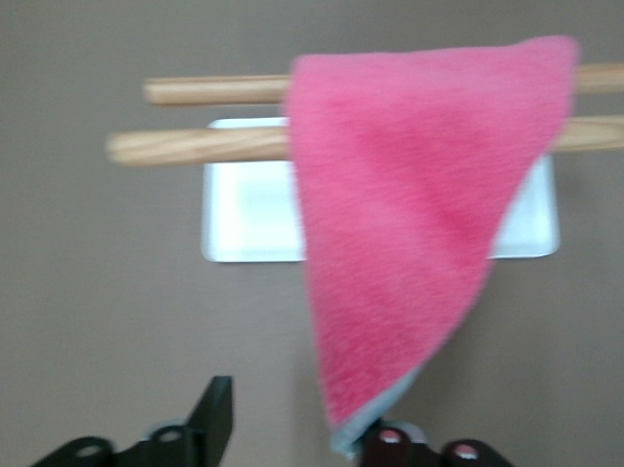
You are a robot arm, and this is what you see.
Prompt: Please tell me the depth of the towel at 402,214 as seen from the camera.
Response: 14.4 cm

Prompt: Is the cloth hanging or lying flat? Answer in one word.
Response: Hanging

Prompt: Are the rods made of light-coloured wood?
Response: Yes, they look like pale wood.

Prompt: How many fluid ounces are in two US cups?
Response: 16 fluid ounces

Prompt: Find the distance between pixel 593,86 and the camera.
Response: 15.5 cm

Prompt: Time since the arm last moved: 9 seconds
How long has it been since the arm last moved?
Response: 9 seconds

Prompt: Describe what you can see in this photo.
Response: A bright pink cloth with a pale blue edge is draped over two light wooden rods. Behind it is a white rectangular object on a plain grey-brown surface. Black gripper parts show along the bottom edge.

